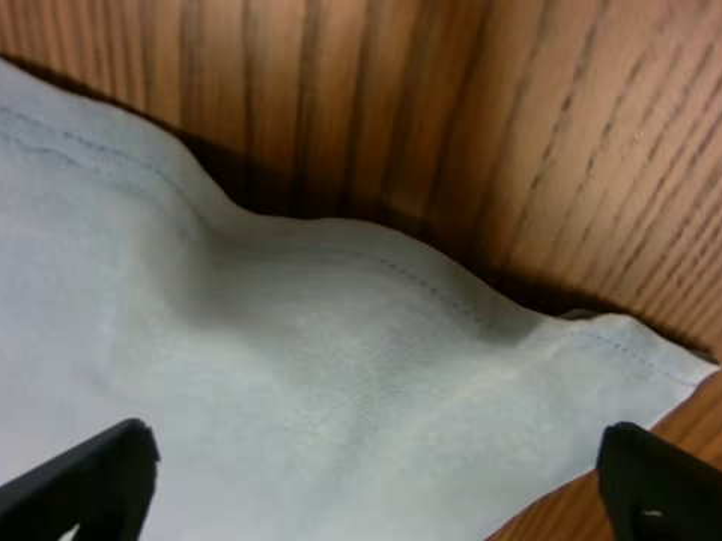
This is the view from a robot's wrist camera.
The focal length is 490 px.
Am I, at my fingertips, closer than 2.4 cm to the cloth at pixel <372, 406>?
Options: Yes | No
No
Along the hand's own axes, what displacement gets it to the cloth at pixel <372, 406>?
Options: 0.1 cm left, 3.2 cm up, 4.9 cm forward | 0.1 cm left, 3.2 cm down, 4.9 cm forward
0.1 cm left, 3.2 cm down, 4.9 cm forward
